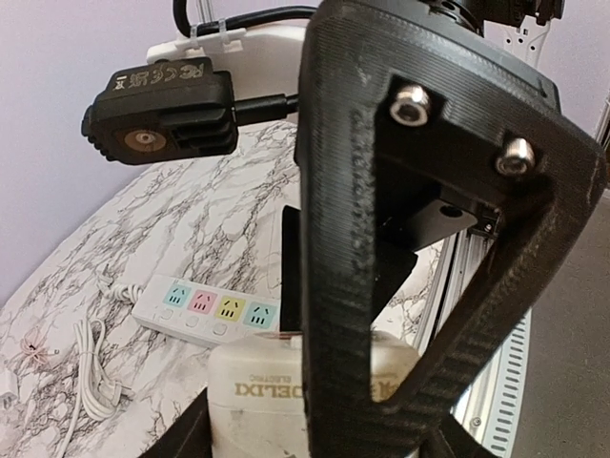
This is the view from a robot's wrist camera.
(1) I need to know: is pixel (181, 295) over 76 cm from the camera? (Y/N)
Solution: N.
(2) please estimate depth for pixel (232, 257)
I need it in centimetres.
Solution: Approx. 49.5 cm.
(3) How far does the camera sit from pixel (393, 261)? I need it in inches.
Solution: Approx. 5.8 in.
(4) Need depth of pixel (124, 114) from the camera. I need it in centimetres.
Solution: Approx. 8.5 cm.
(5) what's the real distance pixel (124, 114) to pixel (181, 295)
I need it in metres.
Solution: Approx. 0.366 m.
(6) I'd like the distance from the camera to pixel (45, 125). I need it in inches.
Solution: Approx. 18.5 in.
